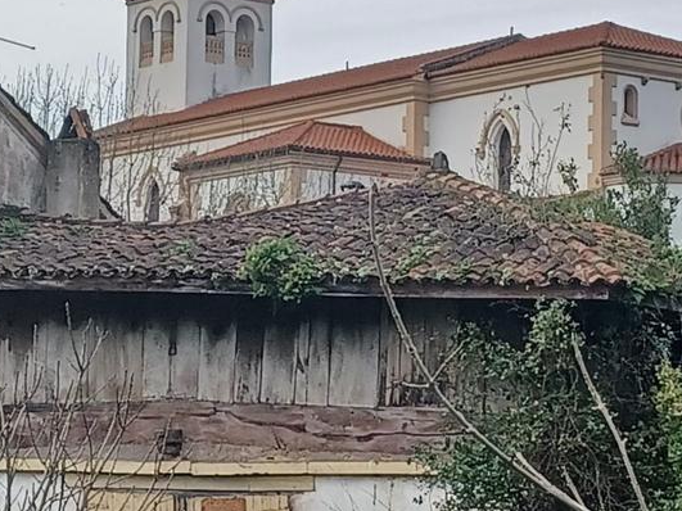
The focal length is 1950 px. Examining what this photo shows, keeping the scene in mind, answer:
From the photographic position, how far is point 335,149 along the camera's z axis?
163ft

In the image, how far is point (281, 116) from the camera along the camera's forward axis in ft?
187

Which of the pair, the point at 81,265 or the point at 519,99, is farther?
the point at 519,99

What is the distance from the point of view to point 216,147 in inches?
2301

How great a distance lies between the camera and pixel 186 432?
1845 centimetres

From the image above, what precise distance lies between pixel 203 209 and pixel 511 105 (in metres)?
8.64

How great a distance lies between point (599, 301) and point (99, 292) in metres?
4.79

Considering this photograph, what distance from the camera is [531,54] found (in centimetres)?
4932

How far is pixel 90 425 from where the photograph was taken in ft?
60.8

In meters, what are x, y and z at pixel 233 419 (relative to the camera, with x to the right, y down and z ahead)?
(-1.02, 1.55, 18.40)

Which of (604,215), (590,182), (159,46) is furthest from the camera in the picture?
(159,46)

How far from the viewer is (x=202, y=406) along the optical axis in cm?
1853

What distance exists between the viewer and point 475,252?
59.2 ft

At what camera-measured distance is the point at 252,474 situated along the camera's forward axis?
1801 cm

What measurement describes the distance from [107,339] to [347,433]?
264cm

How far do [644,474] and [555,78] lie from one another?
33230 millimetres

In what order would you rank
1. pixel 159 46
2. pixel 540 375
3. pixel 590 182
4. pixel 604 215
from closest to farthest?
pixel 540 375 → pixel 604 215 → pixel 590 182 → pixel 159 46

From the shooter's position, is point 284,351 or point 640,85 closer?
point 284,351

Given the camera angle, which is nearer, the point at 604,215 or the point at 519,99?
the point at 604,215

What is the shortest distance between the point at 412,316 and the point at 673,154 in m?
29.9

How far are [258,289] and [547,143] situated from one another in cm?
3105

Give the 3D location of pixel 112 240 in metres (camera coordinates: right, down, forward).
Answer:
(-2.33, -0.15, 19.79)

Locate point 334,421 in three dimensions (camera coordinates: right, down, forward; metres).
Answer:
(-0.06, 1.55, 18.14)
